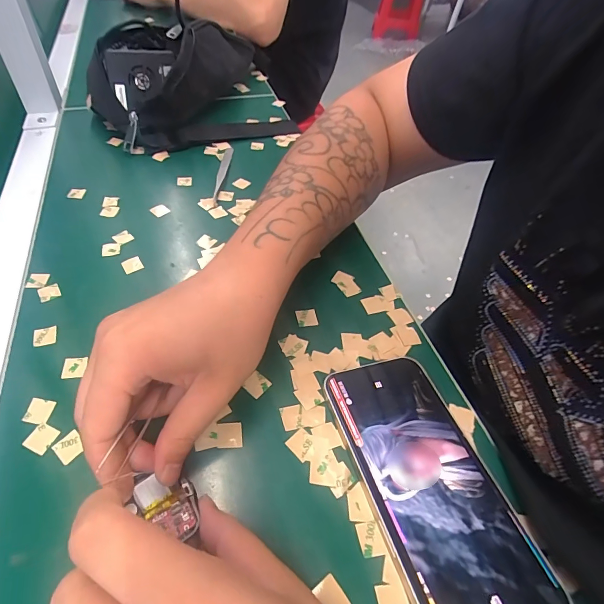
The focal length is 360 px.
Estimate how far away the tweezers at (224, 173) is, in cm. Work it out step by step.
Opposite edges: (231, 147), (213, 205)
True size parallel to the image plane ≈ 6.8 cm
Size in the image = sqrt((231 - 213)^2 + (205 - 147)^2) = 61 px
Depth = focal length * true size / size in the image = 360 * 6.8 / 61 = 40.1 cm
